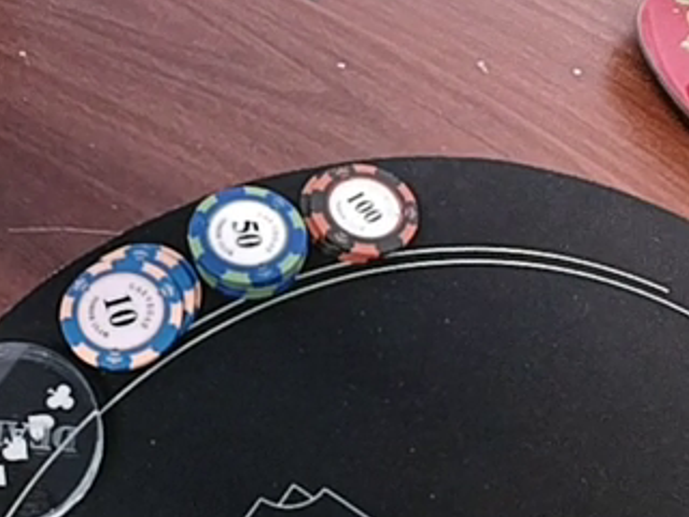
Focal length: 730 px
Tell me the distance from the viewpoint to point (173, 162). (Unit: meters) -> 0.278 m
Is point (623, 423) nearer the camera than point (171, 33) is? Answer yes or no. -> yes
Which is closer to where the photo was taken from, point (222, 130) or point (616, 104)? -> point (222, 130)
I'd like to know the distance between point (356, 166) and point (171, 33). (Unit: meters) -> 0.118 m
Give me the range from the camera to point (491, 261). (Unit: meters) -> 0.274 m
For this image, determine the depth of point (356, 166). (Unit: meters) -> 0.274 m
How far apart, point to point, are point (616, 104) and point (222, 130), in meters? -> 0.195 m
